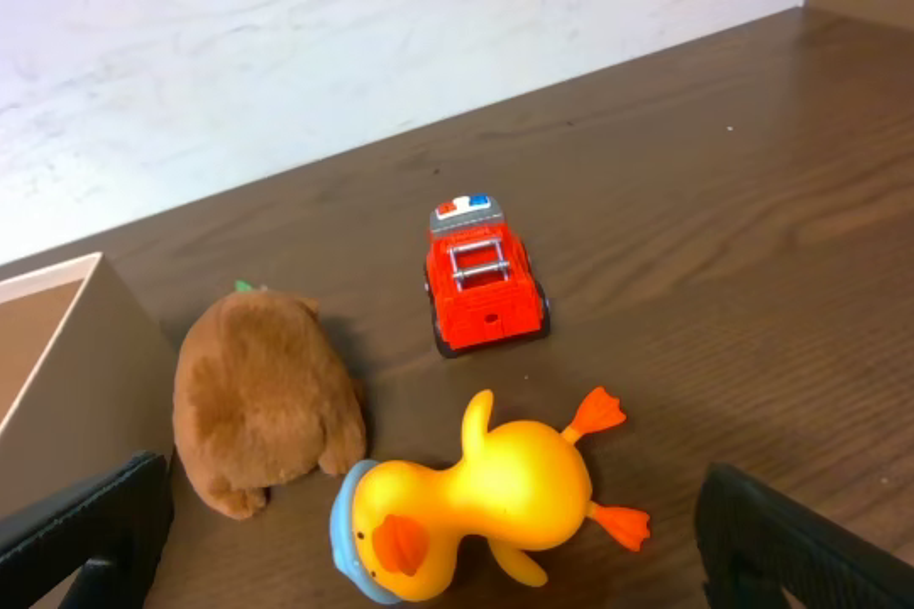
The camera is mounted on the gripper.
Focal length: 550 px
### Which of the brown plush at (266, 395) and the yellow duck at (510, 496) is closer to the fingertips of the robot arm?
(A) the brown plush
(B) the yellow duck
B

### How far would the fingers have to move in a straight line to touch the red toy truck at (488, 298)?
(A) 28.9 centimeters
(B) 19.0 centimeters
B

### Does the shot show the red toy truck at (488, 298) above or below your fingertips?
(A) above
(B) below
A

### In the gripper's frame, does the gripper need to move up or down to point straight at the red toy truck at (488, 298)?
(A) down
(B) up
A

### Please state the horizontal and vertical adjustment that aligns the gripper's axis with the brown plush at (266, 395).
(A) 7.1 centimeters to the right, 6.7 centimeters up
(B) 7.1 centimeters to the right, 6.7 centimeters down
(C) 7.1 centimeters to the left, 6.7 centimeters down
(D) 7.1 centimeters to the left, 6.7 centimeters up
C

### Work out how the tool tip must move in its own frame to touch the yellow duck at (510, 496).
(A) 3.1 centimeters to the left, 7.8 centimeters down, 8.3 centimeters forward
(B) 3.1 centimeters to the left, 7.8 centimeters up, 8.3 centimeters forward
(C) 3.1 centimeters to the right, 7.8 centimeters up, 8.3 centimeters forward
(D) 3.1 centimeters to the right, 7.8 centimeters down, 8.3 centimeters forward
D

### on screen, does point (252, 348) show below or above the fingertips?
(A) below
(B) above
B

